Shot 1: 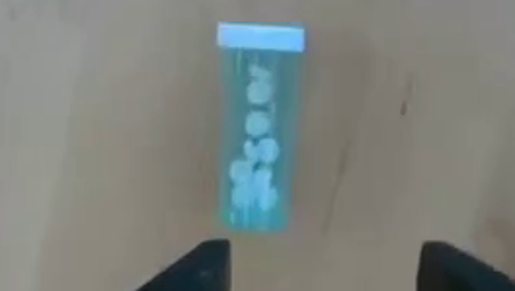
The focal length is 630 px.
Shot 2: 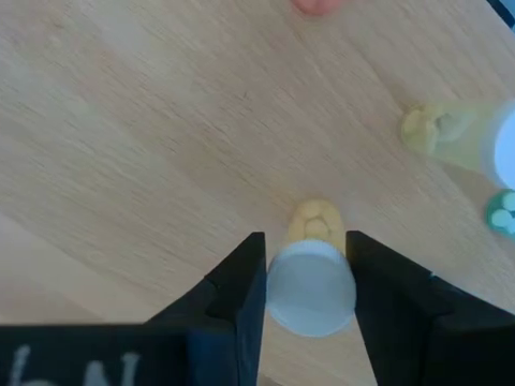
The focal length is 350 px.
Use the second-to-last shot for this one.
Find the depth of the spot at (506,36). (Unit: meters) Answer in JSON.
{"answer_m": 0.208}

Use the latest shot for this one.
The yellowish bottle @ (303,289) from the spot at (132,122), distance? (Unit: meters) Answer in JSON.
{"answer_m": 0.094}

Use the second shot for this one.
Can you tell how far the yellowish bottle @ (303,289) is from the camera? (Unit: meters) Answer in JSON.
{"answer_m": 0.093}

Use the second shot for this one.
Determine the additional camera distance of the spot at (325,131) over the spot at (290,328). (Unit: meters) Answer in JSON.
{"answer_m": 0.049}

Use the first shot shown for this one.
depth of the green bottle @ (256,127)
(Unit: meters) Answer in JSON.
{"answer_m": 0.200}

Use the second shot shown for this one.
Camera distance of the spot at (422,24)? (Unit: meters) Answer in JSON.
{"answer_m": 0.136}

